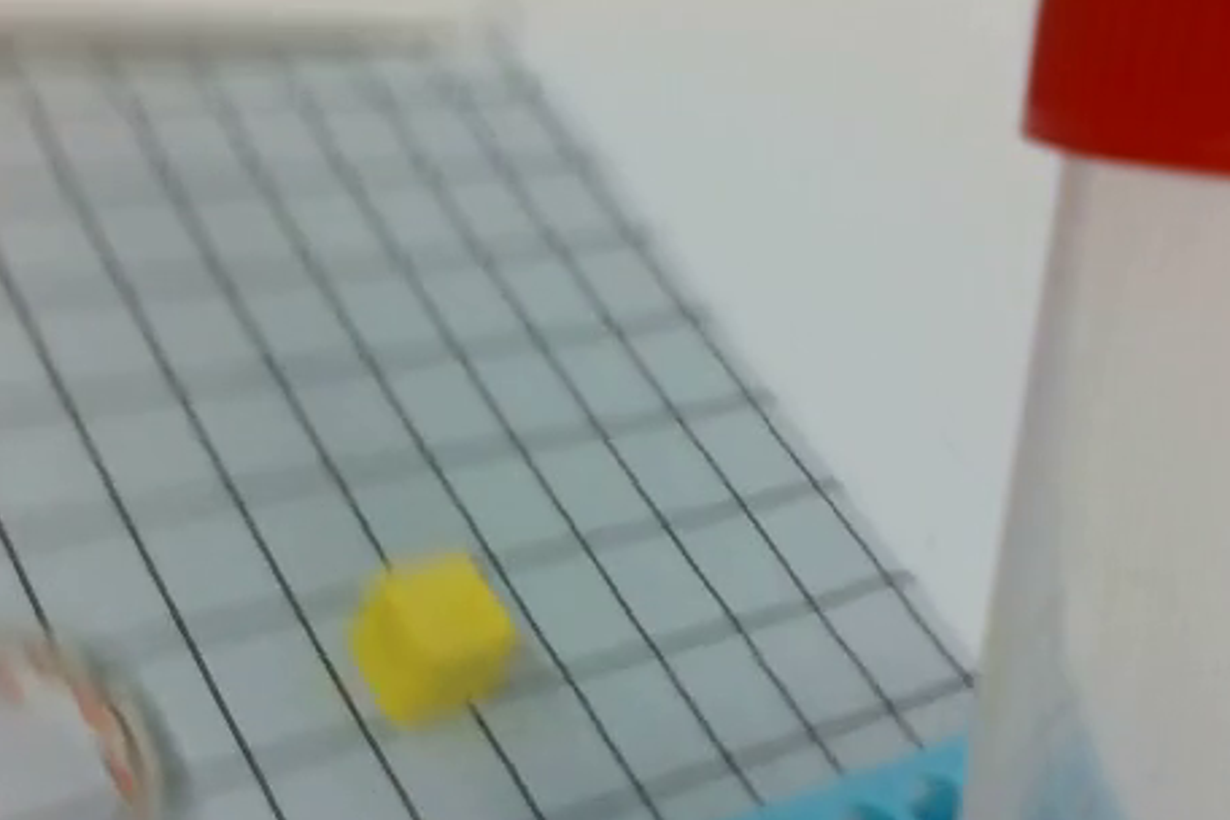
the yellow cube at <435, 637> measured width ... 5.2cm
